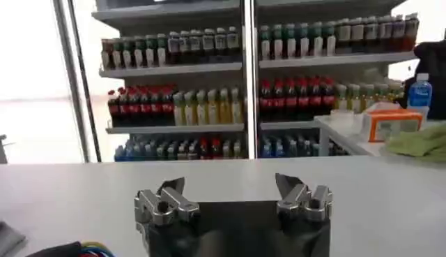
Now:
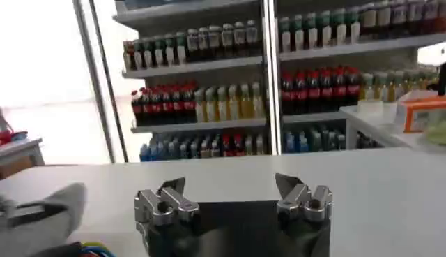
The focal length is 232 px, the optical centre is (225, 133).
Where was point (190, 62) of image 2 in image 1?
[170, 64]
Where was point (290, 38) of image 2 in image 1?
[270, 47]
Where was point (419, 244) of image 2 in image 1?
[363, 247]
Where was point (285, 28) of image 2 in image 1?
[265, 36]
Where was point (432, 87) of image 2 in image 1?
[398, 101]
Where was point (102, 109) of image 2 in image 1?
[77, 107]
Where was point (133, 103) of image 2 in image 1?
[110, 102]
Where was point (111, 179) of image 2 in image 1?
[72, 178]
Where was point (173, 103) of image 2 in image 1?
[151, 105]
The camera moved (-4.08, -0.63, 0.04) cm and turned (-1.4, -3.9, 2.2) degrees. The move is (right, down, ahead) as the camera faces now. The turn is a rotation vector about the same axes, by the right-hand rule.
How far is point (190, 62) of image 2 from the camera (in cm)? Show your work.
Match in image 1: (170, 64)
Lens distortion: small
Corrected for the turn = (170, 64) rotated by (1.4, 3.9, -2.2) degrees = (183, 61)
Disparity in x = 183 - 190 = -7 px, too small to triangulate
Estimated depth ≈ 142.7 cm
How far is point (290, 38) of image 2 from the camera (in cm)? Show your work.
Match in image 1: (270, 47)
Lens distortion: small
Corrected for the turn = (270, 47) rotated by (1.4, 3.9, -2.2) degrees = (284, 37)
Disparity in x = 284 - 290 = -6 px, too small to triangulate
Estimated depth ≈ 130.6 cm
